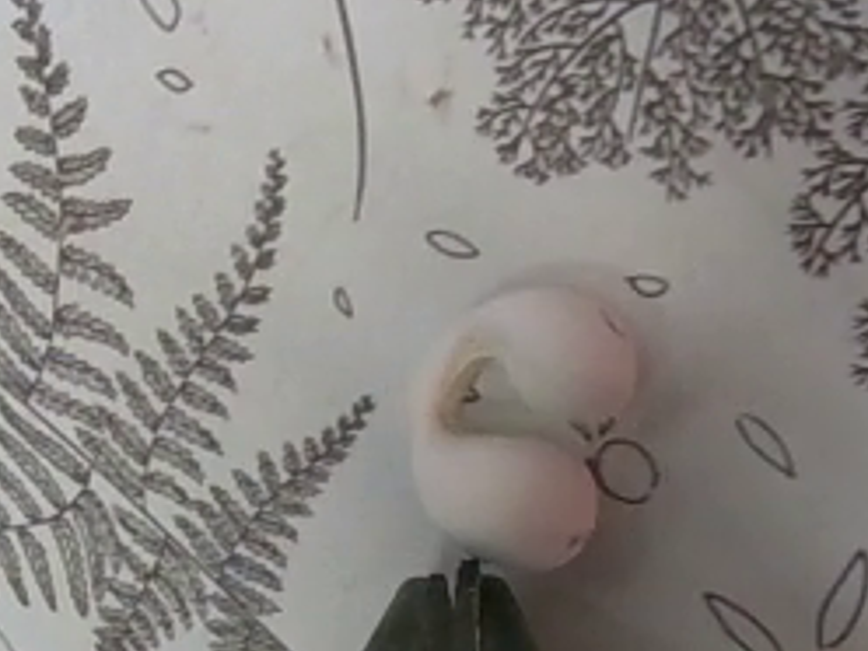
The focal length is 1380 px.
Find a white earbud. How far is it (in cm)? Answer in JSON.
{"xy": [533, 372], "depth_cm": 13.8}
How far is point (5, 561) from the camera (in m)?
0.181
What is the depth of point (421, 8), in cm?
13.8
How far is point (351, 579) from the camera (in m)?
0.159
